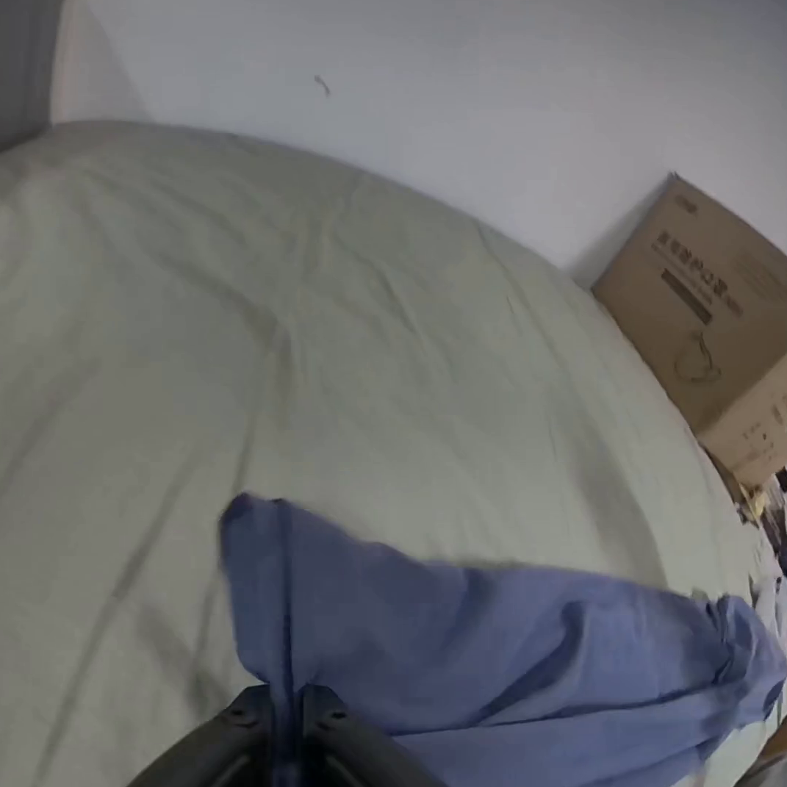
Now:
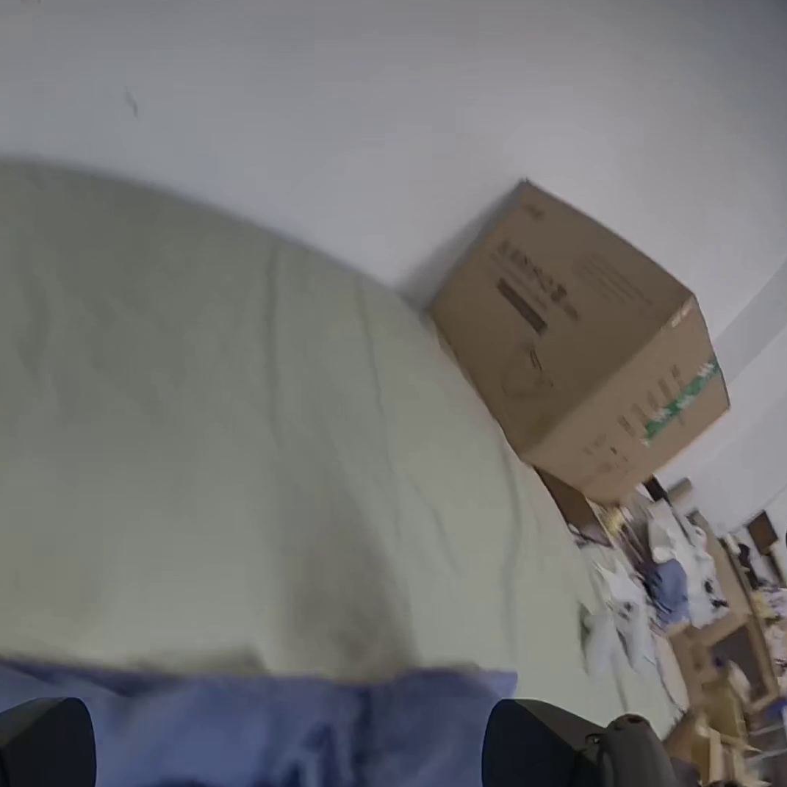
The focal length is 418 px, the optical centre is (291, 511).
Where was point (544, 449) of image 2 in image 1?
[714, 432]
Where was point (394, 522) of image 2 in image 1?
[657, 484]
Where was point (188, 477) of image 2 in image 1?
[552, 432]
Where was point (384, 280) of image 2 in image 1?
[556, 262]
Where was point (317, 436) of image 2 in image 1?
[598, 407]
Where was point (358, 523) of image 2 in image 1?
[642, 482]
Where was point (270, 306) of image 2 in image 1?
[514, 286]
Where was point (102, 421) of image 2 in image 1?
[481, 375]
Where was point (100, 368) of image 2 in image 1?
[450, 327]
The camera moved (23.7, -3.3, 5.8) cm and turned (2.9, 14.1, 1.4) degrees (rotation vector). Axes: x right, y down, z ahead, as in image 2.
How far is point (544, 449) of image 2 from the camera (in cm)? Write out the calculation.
In image 1: (714, 432)
Lens distortion: too large to triangulate
Estimated depth: about 75.7 cm
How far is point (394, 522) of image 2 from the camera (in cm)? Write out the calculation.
In image 1: (657, 484)
Lens distortion: too large to triangulate
Estimated depth: about 43.3 cm
